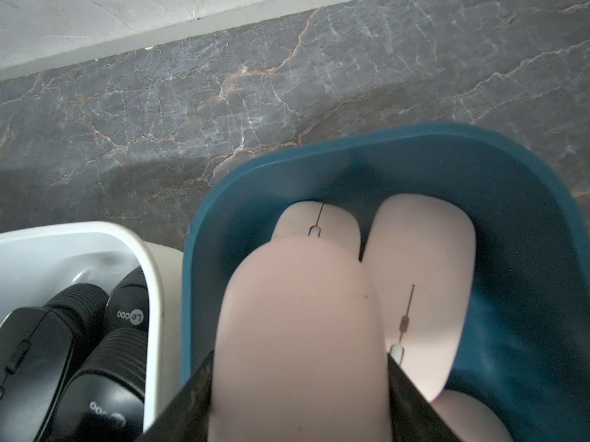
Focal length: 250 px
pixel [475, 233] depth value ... 5.4 inches
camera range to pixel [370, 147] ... 4.4 inches
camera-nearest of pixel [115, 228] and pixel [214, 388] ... pixel [214, 388]
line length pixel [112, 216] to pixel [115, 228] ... 4.1 inches
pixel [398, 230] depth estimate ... 5.5 inches
